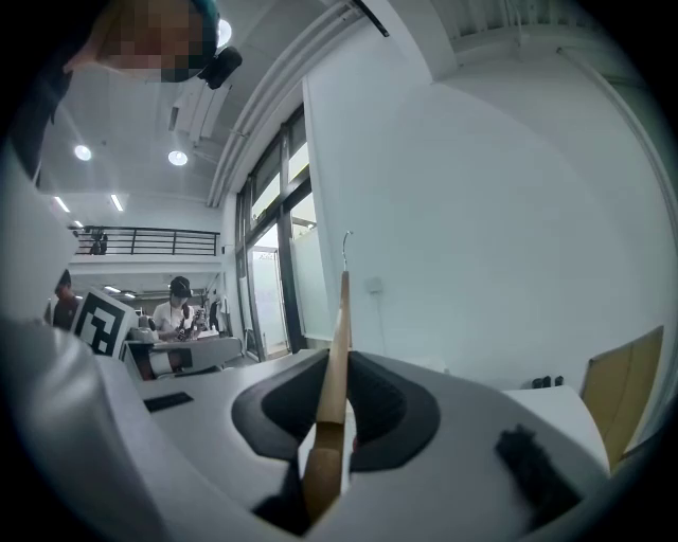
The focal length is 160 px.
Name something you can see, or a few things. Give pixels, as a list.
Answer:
- hanger (340, 324)

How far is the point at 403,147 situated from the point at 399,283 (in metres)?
0.797

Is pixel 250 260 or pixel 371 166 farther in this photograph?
pixel 250 260

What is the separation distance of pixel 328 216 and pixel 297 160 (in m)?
1.915

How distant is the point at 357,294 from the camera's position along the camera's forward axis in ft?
3.236

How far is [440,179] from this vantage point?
0.653 meters

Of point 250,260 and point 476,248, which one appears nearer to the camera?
point 476,248

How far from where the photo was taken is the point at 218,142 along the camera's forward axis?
10.079 feet

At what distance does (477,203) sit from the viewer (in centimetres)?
55.0

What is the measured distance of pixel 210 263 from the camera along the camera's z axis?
4.149m

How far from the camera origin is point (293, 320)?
2.041 m

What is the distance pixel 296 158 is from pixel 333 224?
6.863 ft

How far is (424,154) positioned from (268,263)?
11.970 feet

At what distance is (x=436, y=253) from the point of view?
682 mm

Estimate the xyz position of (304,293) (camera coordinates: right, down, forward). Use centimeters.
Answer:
(-47.1, 31.4, 204.1)

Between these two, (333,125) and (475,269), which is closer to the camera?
(475,269)

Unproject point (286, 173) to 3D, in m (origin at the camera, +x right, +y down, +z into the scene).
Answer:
(-0.918, -1.650, 2.389)

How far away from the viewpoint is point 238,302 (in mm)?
3788
